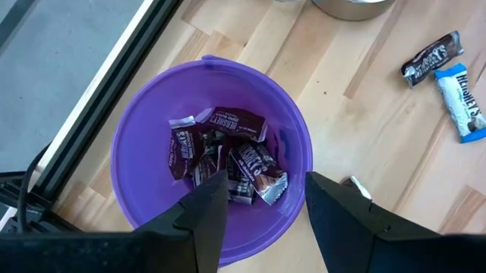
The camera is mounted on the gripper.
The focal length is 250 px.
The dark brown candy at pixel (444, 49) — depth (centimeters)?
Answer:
28 cm
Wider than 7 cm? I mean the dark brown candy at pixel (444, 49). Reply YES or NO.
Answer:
NO
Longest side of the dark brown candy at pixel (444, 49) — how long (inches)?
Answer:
3 in
